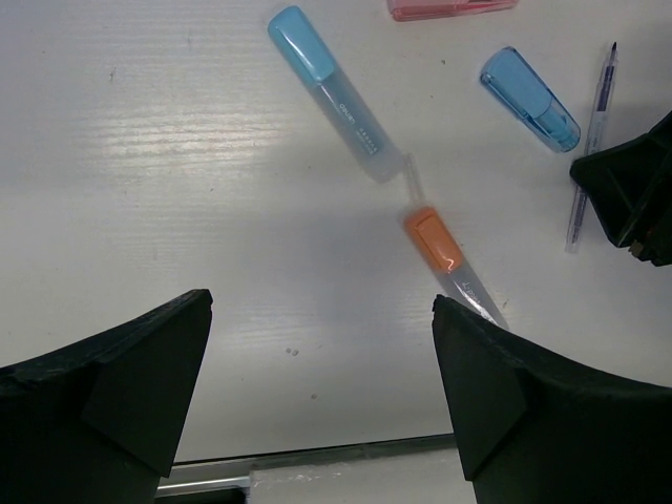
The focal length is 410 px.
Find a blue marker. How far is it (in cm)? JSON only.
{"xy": [292, 32], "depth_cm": 23.8}
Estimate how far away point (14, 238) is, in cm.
25.7
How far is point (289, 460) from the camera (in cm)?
32.0
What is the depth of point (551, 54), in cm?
27.5
